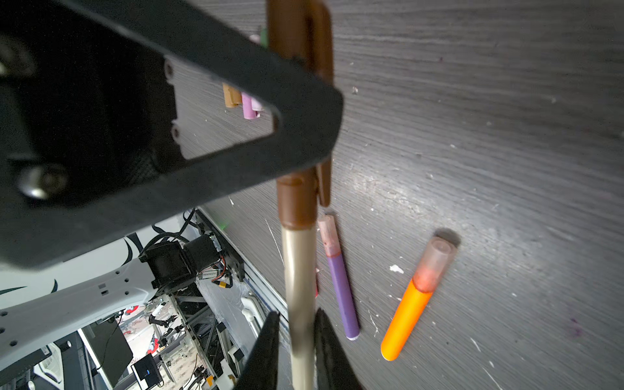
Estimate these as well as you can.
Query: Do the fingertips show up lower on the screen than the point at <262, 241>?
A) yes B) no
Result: A
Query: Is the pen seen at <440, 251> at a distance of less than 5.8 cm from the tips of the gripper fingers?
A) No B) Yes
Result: A
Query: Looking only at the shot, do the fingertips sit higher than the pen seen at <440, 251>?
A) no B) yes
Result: A
